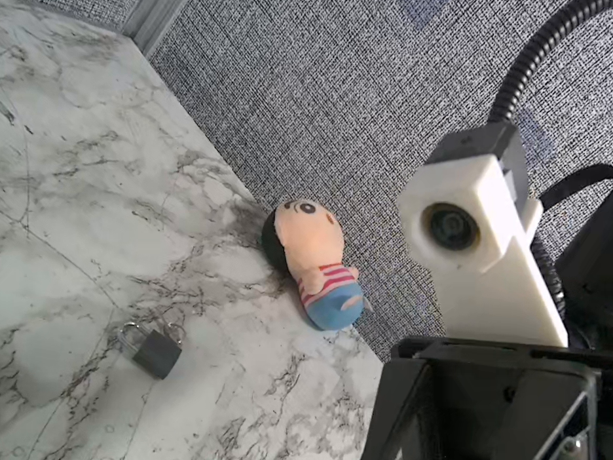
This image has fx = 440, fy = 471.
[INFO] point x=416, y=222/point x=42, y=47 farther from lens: point x=42, y=47
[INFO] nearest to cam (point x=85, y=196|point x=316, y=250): point x=85, y=196
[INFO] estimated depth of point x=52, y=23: 60.1 cm
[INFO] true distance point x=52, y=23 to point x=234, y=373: 44.9 cm
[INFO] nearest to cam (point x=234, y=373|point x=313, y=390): point x=234, y=373
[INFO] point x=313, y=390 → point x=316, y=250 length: 16.4 cm
